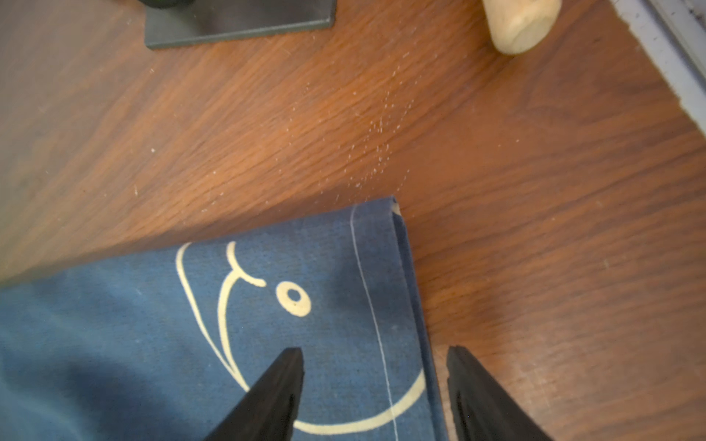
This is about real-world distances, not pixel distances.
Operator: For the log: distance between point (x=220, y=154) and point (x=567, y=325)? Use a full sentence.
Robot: Measured point to point, point (x=220, y=154) and point (x=567, y=325) are 19.8 centimetres apart.
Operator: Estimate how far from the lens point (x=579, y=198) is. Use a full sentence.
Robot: Point (x=579, y=198) has a depth from the camera of 10.2 centimetres.
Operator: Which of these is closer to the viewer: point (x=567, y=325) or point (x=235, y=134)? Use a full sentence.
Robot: From the camera's viewpoint, the closer of point (x=567, y=325) and point (x=235, y=134) is point (x=567, y=325).
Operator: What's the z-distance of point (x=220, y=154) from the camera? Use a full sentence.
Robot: The camera sees point (x=220, y=154) at a depth of 15.6 centimetres.
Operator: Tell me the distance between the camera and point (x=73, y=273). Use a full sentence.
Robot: The picture puts point (x=73, y=273) at a depth of 16.6 centimetres.
